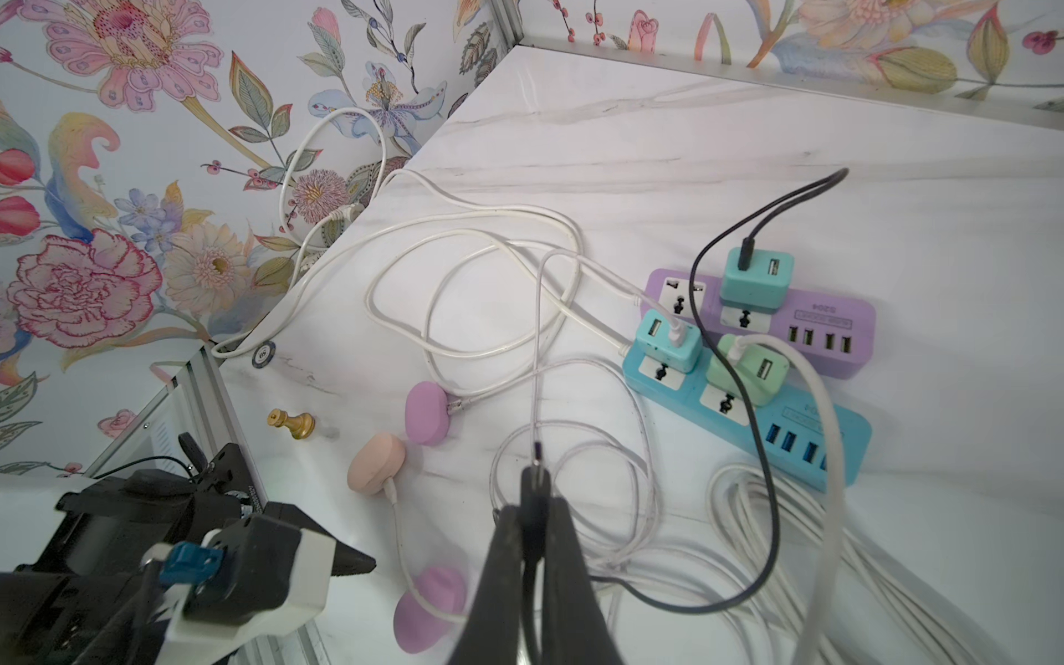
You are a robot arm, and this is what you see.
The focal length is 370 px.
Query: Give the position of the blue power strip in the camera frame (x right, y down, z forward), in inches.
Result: 7.6, 2.6, 9.8
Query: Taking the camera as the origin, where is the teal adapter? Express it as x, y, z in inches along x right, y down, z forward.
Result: 6.5, -1.1, 10.2
